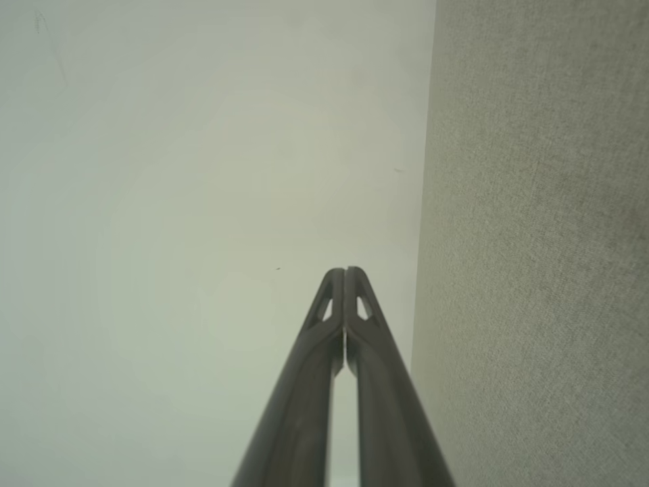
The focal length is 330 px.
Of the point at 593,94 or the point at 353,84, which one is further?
the point at 353,84

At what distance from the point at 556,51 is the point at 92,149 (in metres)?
0.539

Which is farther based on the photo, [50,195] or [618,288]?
[50,195]

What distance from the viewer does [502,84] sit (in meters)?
0.213

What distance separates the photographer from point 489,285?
0.237m

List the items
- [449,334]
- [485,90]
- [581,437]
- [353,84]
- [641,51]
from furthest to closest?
[353,84], [449,334], [485,90], [581,437], [641,51]

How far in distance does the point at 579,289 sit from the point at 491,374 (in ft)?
0.381

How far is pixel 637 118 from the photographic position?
0.118 metres

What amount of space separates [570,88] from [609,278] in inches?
3.67

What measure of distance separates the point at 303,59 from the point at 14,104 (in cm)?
38.8

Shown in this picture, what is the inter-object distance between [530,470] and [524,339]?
87 millimetres

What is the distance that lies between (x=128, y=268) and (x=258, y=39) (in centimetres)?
38.5

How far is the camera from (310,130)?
478mm

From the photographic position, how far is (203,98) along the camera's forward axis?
1.501 feet

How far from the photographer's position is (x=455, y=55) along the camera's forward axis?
0.974ft

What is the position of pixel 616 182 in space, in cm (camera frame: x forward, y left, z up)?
(12.7, -12.3, 2.6)

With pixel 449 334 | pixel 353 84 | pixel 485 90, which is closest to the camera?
pixel 485 90

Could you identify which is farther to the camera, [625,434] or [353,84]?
[353,84]

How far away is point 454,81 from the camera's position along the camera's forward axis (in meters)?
0.301

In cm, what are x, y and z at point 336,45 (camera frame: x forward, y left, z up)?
(44.3, -1.7, 25.4)

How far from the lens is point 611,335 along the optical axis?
0.430 feet

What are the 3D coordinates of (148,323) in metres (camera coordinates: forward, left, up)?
(0.582, 0.298, -0.137)

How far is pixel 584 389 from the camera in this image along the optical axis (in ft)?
0.478
